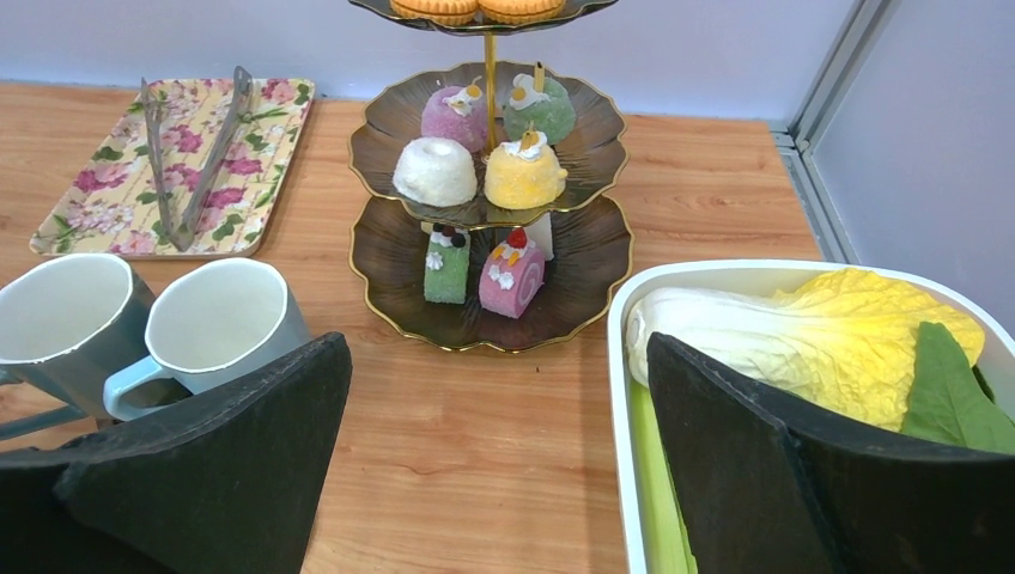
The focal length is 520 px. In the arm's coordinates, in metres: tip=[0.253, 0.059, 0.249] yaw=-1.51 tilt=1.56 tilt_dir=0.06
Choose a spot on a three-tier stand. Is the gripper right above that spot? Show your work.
Three-tier stand: at (594, 239)
Going straight down, the gripper lands at: (490, 544)
Gap right in the image ~ 0.091 m
Gap up in the image ~ 0.251 m
Image right, in the arm's axes = (cos(yaw), sin(yaw)) = (cos(-1.51), sin(-1.51)) = (0.061, -0.998)
Image up, in the arm's axes = (-sin(yaw), cos(yaw)) = (0.998, 0.061)
Move = gap right * image right + gap up * image up = 0.091 * (0.061, -0.998) + 0.251 * (0.998, 0.061) = (0.256, -0.076) m
New position = tip + move = (0.253, 0.059) + (0.256, -0.076) = (0.509, -0.017) m
Distance to move = sqrt(0.256**2 + (-0.076)**2) = 0.267 m
Lined up (within 0.02 m)? 0.267 >= 0.02, so no
